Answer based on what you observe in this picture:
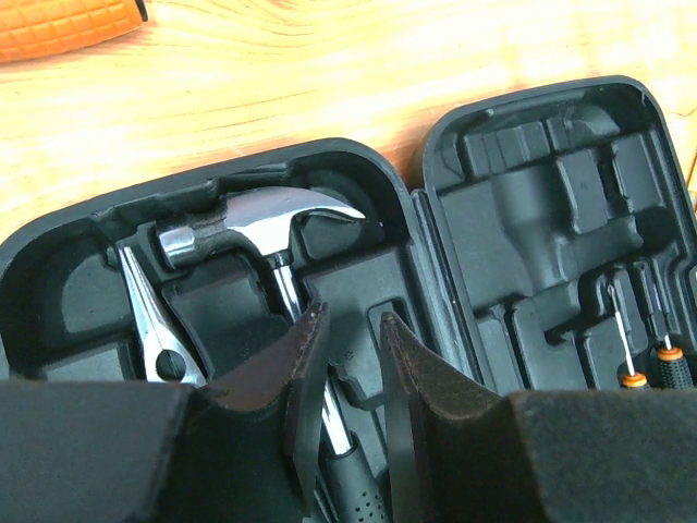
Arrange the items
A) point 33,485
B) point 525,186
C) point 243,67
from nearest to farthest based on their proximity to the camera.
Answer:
point 33,485
point 243,67
point 525,186

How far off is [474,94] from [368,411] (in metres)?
0.162

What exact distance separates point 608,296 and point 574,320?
21mm

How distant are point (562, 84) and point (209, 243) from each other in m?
0.178

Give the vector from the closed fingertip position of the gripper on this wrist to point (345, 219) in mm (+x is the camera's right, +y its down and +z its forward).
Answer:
(-3, -37, 27)

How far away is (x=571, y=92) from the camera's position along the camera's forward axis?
205 millimetres

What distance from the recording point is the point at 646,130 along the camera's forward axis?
220 millimetres

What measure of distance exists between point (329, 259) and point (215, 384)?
0.101 meters

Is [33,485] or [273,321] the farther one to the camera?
[273,321]

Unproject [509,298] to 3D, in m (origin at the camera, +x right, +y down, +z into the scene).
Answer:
(0.071, 0.015, 0.196)

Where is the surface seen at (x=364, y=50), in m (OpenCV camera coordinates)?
(0.004, -0.100, 0.196)

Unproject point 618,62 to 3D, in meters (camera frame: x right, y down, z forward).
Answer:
(0.156, -0.120, 0.248)

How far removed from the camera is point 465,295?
0.176 meters

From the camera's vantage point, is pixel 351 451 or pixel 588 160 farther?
pixel 588 160

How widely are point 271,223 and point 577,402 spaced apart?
136 millimetres

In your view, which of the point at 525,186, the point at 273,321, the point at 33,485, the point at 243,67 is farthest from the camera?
the point at 525,186

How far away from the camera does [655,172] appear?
222 millimetres

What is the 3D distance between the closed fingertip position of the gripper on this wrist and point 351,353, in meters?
0.020

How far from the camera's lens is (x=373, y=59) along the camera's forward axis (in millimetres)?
197

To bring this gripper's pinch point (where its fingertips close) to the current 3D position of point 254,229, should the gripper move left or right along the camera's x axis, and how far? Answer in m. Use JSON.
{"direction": "left", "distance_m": 0.036}

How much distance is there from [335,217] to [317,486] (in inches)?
4.17

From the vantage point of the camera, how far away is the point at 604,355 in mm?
207

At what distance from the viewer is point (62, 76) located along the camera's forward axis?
15.6 cm

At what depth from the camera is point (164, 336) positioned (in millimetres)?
149

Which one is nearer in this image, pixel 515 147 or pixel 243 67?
pixel 243 67

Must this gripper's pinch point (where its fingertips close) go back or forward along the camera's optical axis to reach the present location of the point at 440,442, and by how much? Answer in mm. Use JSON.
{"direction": "back", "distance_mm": 100}

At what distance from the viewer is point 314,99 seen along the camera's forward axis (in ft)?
0.615
